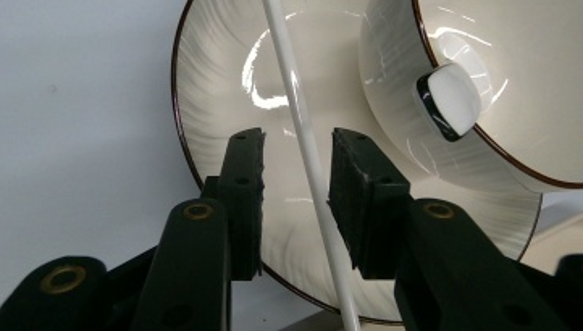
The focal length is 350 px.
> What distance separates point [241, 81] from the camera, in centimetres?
Roughly 15.5 centimetres from the viewpoint.
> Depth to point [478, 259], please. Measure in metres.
About 0.059 metres from the camera.
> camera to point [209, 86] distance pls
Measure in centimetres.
Around 14.2 centimetres.
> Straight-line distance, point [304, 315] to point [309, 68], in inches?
Straight line: 4.4 inches.
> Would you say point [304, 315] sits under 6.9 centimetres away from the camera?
no
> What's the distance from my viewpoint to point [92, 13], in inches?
5.8 inches.
